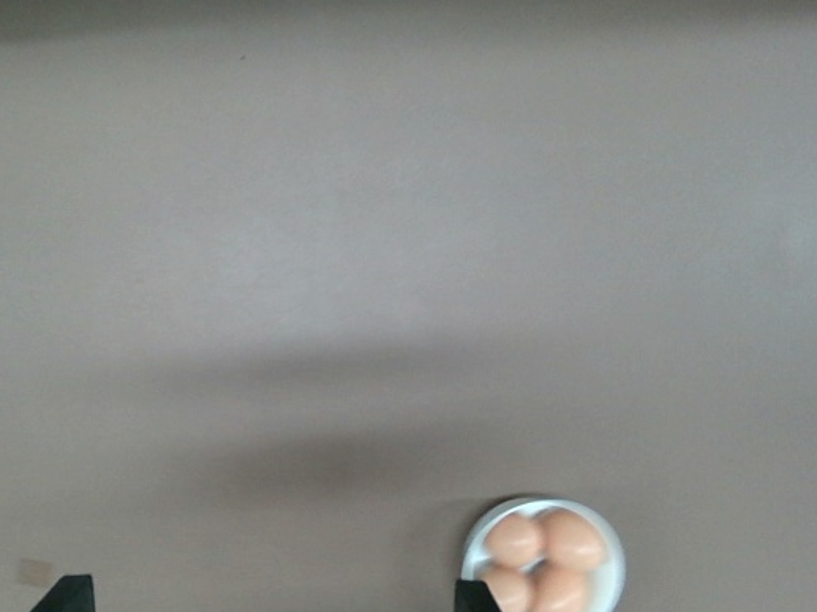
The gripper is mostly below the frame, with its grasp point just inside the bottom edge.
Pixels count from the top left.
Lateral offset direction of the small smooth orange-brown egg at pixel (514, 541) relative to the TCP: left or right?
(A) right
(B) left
A
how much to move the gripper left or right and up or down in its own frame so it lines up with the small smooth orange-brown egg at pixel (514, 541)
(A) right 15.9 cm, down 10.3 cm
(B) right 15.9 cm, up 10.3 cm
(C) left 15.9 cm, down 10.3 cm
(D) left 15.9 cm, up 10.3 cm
A
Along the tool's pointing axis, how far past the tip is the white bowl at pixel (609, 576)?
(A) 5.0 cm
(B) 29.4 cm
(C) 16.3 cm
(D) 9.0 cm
B
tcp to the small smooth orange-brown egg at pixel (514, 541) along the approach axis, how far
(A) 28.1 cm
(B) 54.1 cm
A
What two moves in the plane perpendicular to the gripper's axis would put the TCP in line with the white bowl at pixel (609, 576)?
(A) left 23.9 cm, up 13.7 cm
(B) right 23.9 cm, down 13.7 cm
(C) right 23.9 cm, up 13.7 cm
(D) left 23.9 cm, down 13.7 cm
B
